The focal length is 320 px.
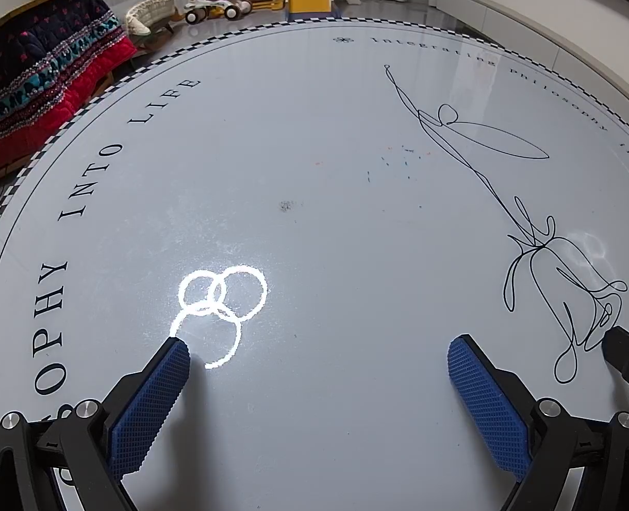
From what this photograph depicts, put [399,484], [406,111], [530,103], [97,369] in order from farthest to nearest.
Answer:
[530,103] > [406,111] > [97,369] > [399,484]

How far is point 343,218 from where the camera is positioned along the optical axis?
0.497 ft

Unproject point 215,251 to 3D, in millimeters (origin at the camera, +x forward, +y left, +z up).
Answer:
(141, 46, 2)

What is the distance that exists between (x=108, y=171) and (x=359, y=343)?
0.644 ft

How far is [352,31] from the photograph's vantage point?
1.152 ft

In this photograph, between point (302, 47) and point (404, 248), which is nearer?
point (404, 248)

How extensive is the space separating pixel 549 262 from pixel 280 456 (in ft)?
0.511

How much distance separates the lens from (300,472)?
88mm

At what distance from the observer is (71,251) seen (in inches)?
5.64

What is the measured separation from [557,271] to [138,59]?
2.394 meters

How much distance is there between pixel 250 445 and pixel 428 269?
0.101 m

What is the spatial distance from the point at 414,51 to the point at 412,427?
37.6cm

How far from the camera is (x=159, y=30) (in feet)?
6.094

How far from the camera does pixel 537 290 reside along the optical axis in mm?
126

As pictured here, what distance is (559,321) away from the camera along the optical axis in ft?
0.378

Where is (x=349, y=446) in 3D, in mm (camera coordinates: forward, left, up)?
(93, -11, -65)

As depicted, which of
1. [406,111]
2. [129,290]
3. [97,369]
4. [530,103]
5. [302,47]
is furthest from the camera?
[302,47]

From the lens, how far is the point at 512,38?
1132 mm

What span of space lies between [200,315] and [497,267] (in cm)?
13.6

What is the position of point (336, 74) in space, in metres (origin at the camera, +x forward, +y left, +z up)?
(0.255, -0.019, 0.164)

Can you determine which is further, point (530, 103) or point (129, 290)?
point (530, 103)

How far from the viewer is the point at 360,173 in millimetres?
171

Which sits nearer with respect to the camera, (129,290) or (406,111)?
(129,290)
